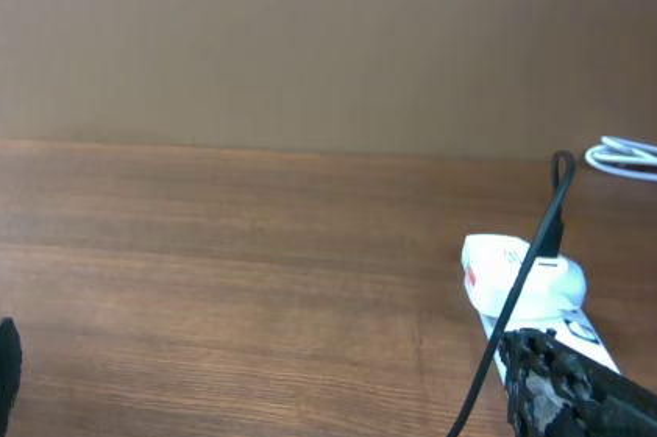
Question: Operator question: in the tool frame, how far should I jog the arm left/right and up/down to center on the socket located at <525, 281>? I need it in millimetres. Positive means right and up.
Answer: [162, -127]

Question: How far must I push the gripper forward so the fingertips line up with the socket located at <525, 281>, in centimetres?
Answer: 18.8

